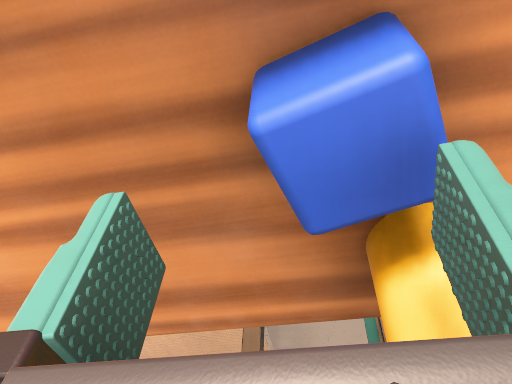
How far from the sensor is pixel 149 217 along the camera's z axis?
226 mm

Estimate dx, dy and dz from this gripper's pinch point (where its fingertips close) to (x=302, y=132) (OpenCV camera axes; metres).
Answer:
(0.007, -0.027, -0.002)

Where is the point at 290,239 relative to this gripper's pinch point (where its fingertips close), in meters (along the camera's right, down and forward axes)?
(0.012, 0.020, 0.101)

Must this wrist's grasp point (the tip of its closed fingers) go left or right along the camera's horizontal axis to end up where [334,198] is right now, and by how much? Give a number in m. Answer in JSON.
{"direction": "right", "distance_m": 0.020}

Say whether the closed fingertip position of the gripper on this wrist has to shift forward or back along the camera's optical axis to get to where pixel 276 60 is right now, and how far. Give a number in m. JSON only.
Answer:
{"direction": "forward", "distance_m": 0.028}

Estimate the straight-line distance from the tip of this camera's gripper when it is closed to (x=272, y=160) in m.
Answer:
0.019

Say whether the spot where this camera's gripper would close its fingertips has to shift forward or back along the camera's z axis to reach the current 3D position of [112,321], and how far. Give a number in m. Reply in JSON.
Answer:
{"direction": "back", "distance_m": 0.021}

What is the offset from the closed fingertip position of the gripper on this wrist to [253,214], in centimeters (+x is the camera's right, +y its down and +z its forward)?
(-1.0, 0.5, 9.0)

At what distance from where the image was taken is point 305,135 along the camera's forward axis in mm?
130

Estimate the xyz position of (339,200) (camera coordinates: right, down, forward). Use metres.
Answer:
(0.031, 0.003, 0.146)

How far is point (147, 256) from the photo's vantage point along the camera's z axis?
135 millimetres

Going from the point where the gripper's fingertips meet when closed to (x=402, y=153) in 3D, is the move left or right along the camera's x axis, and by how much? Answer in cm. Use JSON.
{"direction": "right", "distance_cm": 4.0}

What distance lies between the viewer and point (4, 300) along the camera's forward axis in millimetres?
285

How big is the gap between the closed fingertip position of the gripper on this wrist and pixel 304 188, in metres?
0.018

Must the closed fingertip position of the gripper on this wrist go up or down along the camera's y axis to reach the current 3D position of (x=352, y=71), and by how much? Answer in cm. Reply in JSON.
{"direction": "up", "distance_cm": 4.4}

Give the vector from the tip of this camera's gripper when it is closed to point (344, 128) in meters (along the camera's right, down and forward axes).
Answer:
(0.020, -0.028, -0.004)

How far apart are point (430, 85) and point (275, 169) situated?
0.055 meters

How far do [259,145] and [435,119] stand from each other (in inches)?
2.22

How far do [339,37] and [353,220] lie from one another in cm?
6.8

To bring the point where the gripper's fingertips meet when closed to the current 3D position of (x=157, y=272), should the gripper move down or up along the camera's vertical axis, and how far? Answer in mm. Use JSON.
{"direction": "down", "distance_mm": 21}
